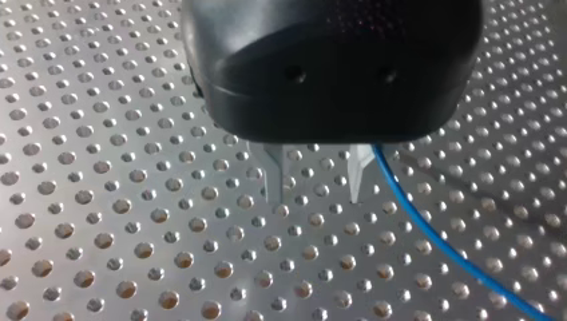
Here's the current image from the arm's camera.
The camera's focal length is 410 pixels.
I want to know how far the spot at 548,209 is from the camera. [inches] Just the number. 9.8
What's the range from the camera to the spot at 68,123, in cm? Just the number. 23.7
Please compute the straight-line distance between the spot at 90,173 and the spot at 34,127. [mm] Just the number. 47
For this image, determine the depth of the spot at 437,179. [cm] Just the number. 25.3
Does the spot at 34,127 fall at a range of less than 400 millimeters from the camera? Yes.
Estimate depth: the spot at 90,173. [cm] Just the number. 22.0
